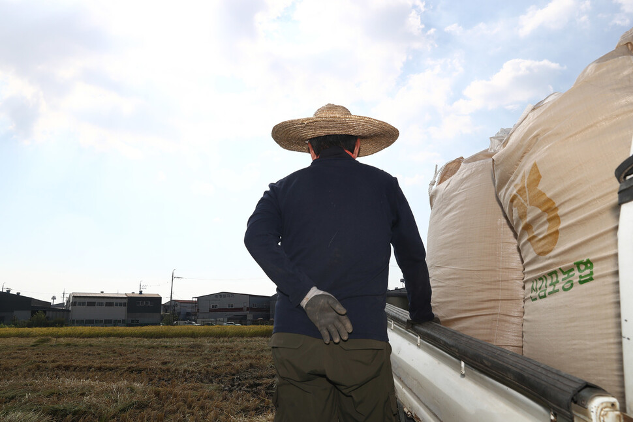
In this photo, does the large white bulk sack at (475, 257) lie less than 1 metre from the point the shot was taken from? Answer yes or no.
no

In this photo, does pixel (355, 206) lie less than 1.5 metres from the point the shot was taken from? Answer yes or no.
no

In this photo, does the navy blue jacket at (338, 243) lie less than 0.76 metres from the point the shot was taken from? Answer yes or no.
no

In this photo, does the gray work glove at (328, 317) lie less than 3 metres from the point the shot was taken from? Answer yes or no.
yes

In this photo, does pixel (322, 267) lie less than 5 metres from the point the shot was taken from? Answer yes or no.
yes

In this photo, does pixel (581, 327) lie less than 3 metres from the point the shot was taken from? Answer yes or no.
yes

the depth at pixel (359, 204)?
1.99 metres

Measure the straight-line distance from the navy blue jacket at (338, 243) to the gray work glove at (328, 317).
0.27 metres

